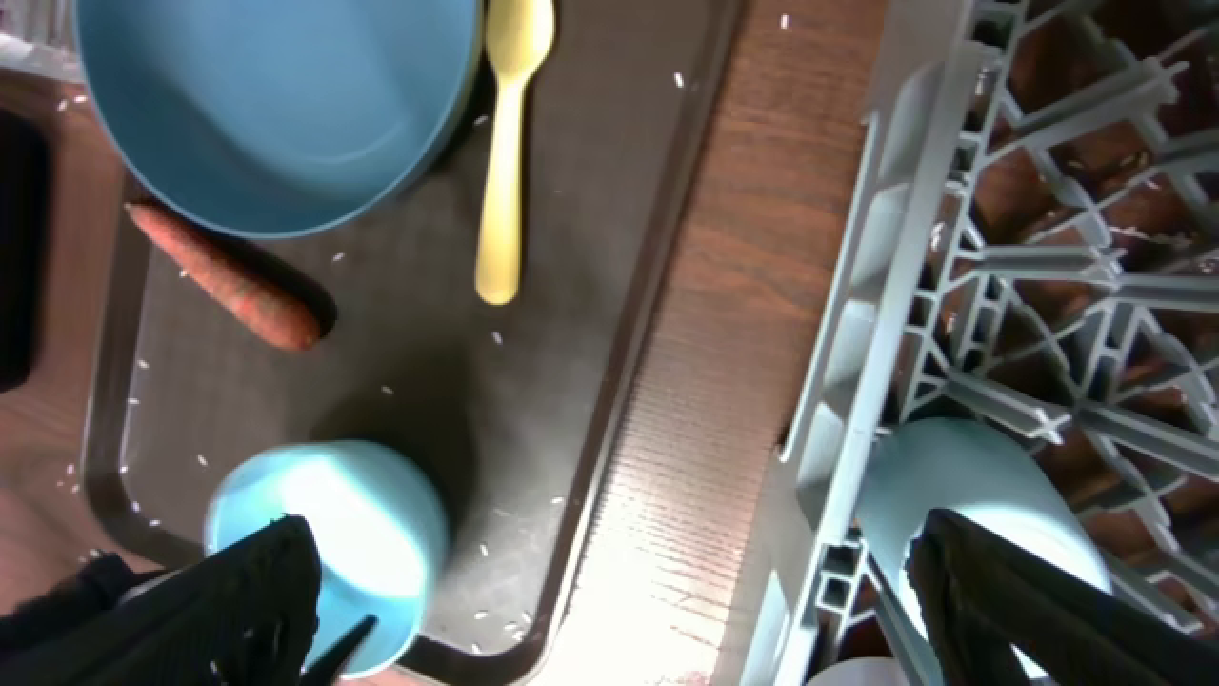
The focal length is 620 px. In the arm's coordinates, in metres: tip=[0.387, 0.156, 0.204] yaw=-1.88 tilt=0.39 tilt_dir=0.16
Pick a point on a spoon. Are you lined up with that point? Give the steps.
Spoon: pixel (519, 37)
Spot straight below the gripper: (686, 378)
Gap right in the image ≈ -0.078 m
Gap up in the image ≈ 0.161 m
Image right, in the arm's axes = (cos(yaw), sin(yaw)) = (cos(-1.88), sin(-1.88)) = (-0.304, -0.953)
Image up, in the arm's axes = (-sin(yaw), cos(yaw)) = (0.953, -0.304)
Move = gap right × image right + gap up × image up = -0.078 × (-0.304, -0.953) + 0.161 × (0.953, -0.304) = (0.177, 0.025) m
Target = tip + move = (0.387, 0.156) + (0.177, 0.025) = (0.564, 0.181) m
Distance to move = √(0.177² + 0.025²) = 0.179 m
Lined up (within 0.02 m)? 0.179 ≥ 0.02, so no
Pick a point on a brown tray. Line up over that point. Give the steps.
Brown tray: pixel (505, 378)
Spot straight below the gripper: (686, 378)
Gap right in the image ≈ -0.091 m
Gap up in the image ≈ -0.003 m
Image right, in the arm's axes = (cos(yaw), sin(yaw)) = (cos(-1.88), sin(-1.88)) = (-0.304, -0.953)
Image up, in the arm's axes = (-sin(yaw), cos(yaw)) = (0.953, -0.304)
Move = gap right × image right + gap up × image up = -0.091 × (-0.304, -0.953) + (-0.003) × (0.953, -0.304) = (0.025, 0.088) m
Target = tip + move = (0.387, 0.156) + (0.025, 0.088) = (0.412, 0.244) m
Distance to move = √(0.025² + 0.088²) = 0.091 m
Already lined up (within 0.02 m)? 0.091 ≥ 0.02, so no
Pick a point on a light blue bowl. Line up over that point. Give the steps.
Light blue bowl: pixel (280, 103)
Spot straight below the gripper: (686, 378)
Gap right in the image ≈ -0.213 m
Gap up in the image ≈ 0.140 m
Image right, in the arm's axes = (cos(yaw), sin(yaw)) = (cos(-1.88), sin(-1.88)) = (-0.304, -0.953)
Image up, in the arm's axes = (-sin(yaw), cos(yaw)) = (0.953, -0.304)
Move = gap right × image right + gap up × image up = -0.213 × (-0.304, -0.953) + 0.140 × (0.953, -0.304) = (0.198, 0.160) m
Target = tip + move = (0.387, 0.156) + (0.198, 0.160) = (0.585, 0.316) m
Distance to move = √(0.198² + 0.160²) = 0.255 m
Already lined up (within 0.02 m)? 0.255 ≥ 0.02, so no
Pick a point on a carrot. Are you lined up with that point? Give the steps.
Carrot: pixel (263, 307)
Spot straight below the gripper: (686, 378)
Gap right in the image ≈ -0.210 m
Gap up in the image ≈ 0.034 m
Image right, in the arm's axes = (cos(yaw), sin(yaw)) = (cos(-1.88), sin(-1.88)) = (-0.304, -0.953)
Image up, in the arm's axes = (-sin(yaw), cos(yaw)) = (0.953, -0.304)
Move = gap right × image right + gap up × image up = -0.210 × (-0.304, -0.953) + 0.034 × (0.953, -0.304) = (0.096, 0.190) m
Target = tip + move = (0.387, 0.156) + (0.096, 0.190) = (0.483, 0.346) m
Distance to move = √(0.096² + 0.190²) = 0.213 m
Lined up (within 0.02 m)? 0.213 ≥ 0.02, so no
